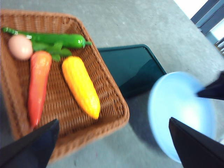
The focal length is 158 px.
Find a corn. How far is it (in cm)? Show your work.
Position in the image: (81, 85)
Edge pixels: (67, 57), (96, 119)
Apparent size = √((96 − 67)² + (119 − 57)²) = 68 px
Actual size ≈ 14.1 cm
Depth = focal length × actual size ÷ apparent size = 158 × 14.1 ÷ 68 = 32.8 cm
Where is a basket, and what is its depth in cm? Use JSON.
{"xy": [112, 101], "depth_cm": 33.9}
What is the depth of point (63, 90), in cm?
33.8
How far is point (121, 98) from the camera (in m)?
0.332
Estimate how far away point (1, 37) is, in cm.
30.2
